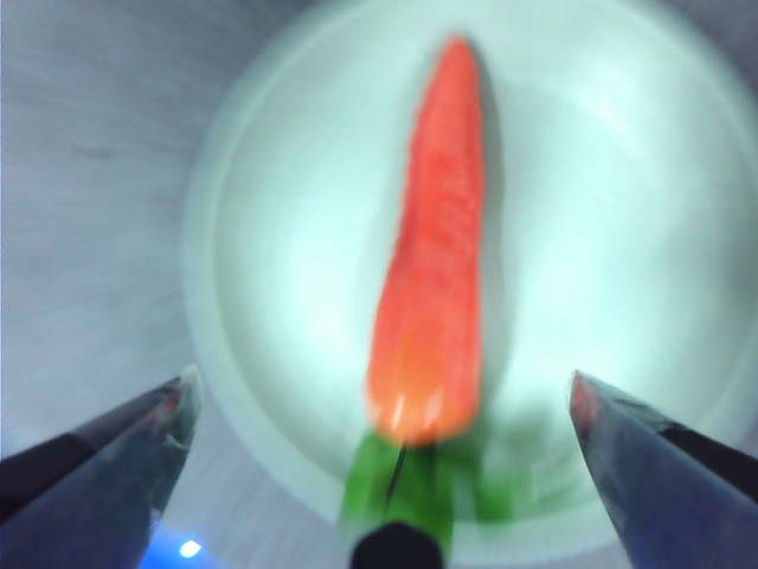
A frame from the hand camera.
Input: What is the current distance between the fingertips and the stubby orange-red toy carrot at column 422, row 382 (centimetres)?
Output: 4.4 cm.
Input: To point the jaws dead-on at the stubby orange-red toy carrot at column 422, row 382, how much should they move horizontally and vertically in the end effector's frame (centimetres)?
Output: Right by 1.1 cm / down by 2.1 cm.
